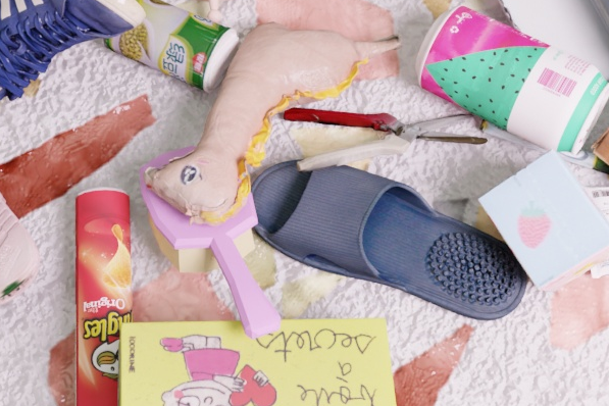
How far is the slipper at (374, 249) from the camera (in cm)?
83.3
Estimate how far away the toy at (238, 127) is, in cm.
85.3
